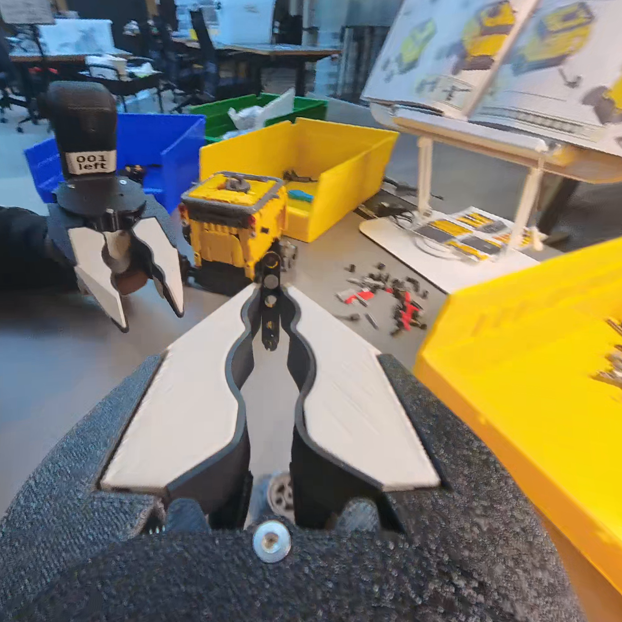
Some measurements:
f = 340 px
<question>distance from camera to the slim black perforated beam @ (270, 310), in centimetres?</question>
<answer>14 centimetres.</answer>
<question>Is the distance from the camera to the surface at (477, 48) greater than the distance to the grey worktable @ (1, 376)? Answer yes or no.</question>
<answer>Yes.</answer>
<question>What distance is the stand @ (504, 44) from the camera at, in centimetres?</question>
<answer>37 centimetres.</answer>
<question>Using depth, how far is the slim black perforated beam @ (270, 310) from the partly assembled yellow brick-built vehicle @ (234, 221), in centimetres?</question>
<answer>23 centimetres.</answer>
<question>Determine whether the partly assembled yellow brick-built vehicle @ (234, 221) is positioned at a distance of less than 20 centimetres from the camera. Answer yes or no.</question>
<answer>No.</answer>
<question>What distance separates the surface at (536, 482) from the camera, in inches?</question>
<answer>8 inches.</answer>
